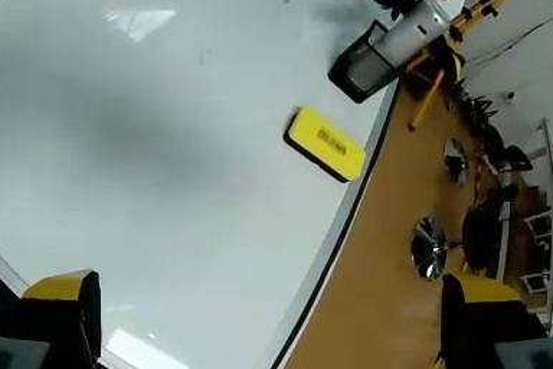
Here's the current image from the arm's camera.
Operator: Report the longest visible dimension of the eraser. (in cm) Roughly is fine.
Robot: 11cm
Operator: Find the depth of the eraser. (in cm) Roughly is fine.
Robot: 38cm
